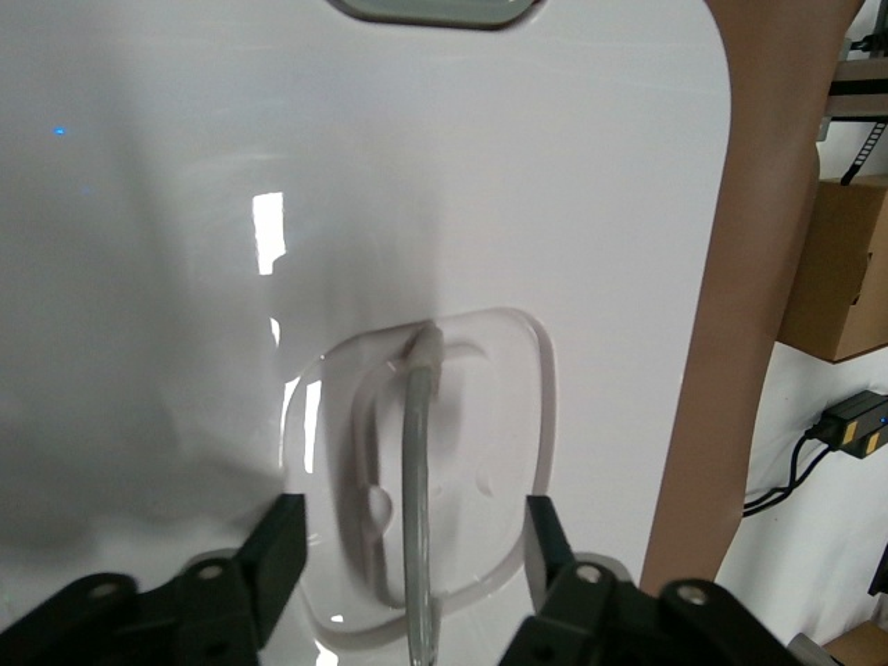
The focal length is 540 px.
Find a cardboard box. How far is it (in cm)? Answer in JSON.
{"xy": [838, 265], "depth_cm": 50.1}
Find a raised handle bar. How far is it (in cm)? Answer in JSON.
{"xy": [418, 487], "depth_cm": 14.9}
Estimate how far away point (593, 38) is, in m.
0.151
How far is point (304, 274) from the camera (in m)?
0.136
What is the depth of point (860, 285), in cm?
49.5
